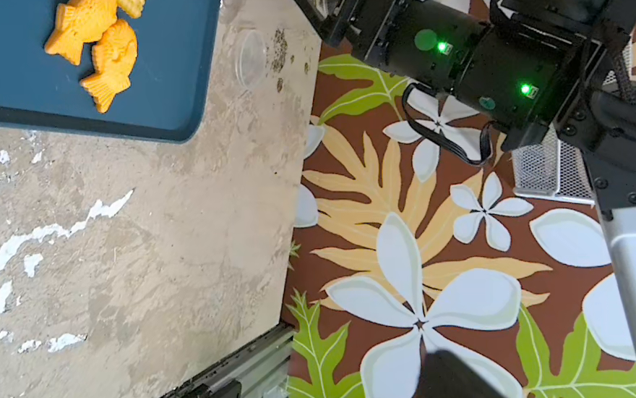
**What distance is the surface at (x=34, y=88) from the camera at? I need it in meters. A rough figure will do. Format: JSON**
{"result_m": 0.27}

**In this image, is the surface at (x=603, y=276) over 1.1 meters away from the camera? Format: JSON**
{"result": false}

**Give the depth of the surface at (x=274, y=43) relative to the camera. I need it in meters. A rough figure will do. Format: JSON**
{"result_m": 0.61}

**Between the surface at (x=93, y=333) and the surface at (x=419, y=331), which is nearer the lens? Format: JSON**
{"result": "surface at (x=93, y=333)"}

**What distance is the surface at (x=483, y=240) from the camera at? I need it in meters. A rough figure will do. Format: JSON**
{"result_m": 0.79}

